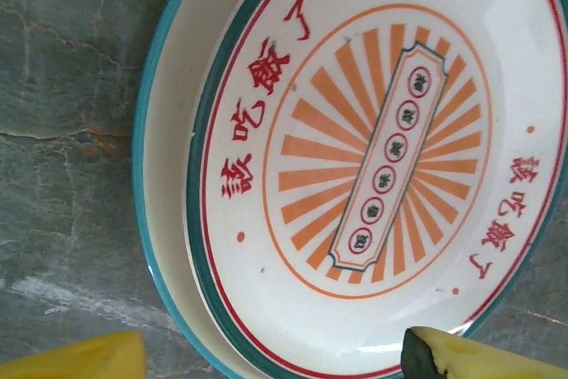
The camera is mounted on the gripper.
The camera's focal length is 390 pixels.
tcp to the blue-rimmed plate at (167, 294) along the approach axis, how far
around 2.3 centimeters
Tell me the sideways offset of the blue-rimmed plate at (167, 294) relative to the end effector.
left 3.1 centimeters
